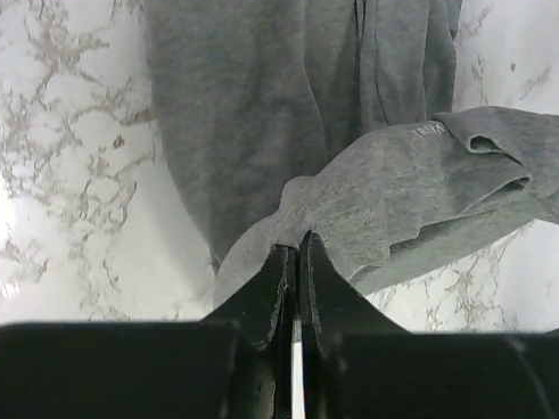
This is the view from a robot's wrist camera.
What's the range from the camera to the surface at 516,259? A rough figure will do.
Approximately 44 cm.
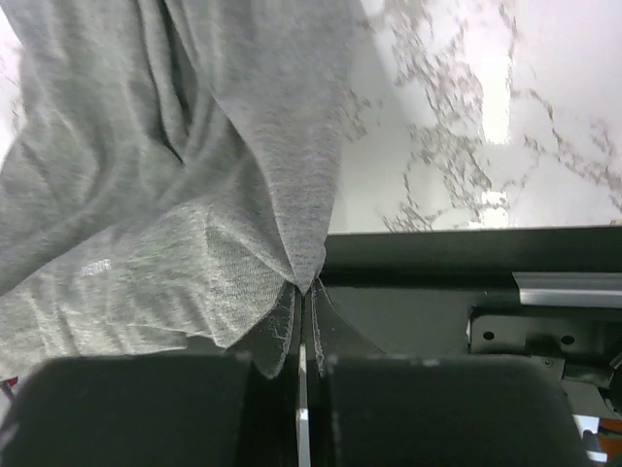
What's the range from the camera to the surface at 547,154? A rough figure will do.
Approximately 18 cm.
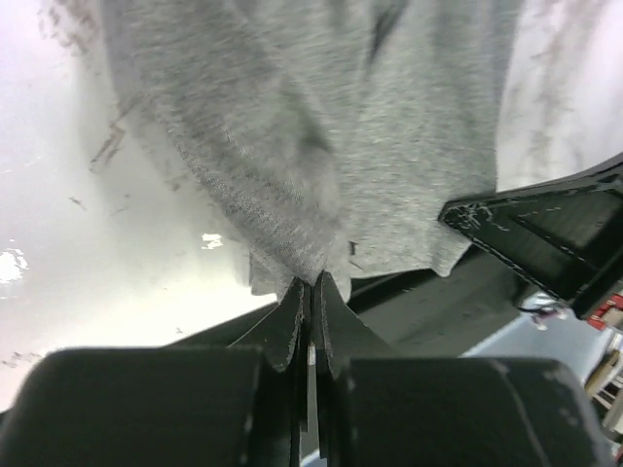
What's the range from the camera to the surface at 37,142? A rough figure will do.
Approximately 12 cm.
